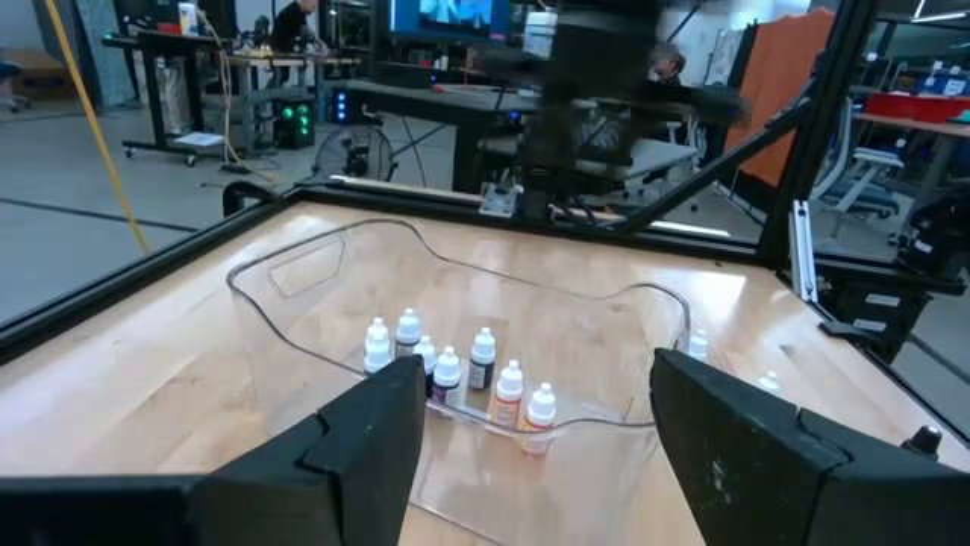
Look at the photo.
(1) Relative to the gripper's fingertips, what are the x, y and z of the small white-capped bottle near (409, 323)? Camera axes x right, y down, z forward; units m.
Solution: (-0.072, 0.016, 0.275)
